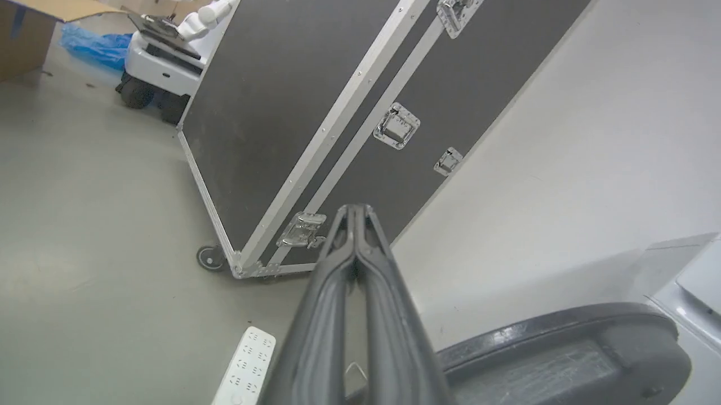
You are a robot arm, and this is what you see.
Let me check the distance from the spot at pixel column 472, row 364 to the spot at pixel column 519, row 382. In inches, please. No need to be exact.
1 inch
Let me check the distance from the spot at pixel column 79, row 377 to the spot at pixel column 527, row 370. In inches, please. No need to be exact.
32 inches
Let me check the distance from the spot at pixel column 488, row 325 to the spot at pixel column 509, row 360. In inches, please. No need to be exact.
40 inches
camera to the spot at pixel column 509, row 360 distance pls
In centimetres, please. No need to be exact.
16 centimetres
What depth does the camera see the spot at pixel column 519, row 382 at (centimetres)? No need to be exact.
16 centimetres
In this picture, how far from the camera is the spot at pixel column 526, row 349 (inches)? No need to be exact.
6 inches
